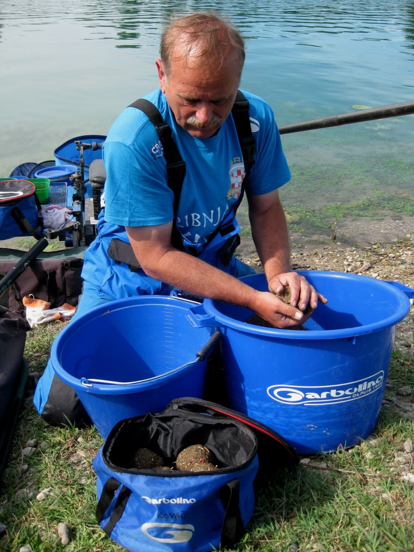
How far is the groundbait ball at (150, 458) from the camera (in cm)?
189.7
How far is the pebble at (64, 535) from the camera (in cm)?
188.9
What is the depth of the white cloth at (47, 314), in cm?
347.5
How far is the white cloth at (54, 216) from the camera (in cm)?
402.7
